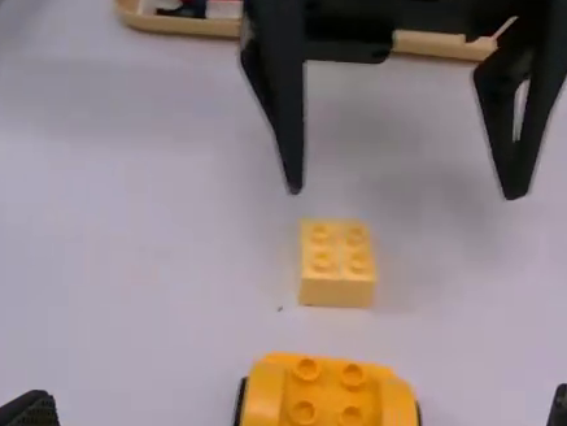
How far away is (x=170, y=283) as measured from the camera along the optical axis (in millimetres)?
229

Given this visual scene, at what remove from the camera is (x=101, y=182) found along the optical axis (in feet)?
0.908

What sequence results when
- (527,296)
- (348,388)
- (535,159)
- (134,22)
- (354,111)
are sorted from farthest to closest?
(134,22), (354,111), (527,296), (535,159), (348,388)

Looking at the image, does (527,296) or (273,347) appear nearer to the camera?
(273,347)

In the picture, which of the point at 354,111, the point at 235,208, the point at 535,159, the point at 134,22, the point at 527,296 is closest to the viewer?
the point at 535,159

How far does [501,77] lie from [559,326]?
0.117 m

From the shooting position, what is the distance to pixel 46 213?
0.256m

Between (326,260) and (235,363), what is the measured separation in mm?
56

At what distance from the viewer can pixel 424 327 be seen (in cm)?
22.1

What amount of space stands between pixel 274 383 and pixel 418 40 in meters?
0.329

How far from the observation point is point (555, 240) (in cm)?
26.9

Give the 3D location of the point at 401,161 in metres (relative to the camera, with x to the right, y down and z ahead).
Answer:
(0.072, -0.031, 0.311)

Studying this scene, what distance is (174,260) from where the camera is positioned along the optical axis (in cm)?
24.0

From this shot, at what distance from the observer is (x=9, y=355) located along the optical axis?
0.198 metres

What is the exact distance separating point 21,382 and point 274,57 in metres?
0.152

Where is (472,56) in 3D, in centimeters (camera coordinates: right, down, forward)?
(15.5, -12.8, 41.5)

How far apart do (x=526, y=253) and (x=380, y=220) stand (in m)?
0.077

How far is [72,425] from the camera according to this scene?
0.179 m

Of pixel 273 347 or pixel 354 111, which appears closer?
pixel 273 347

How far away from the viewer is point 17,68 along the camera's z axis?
358mm

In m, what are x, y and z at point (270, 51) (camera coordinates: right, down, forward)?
(-0.004, -0.057, 0.182)

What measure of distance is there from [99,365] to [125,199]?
0.321ft

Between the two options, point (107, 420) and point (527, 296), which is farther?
point (527, 296)
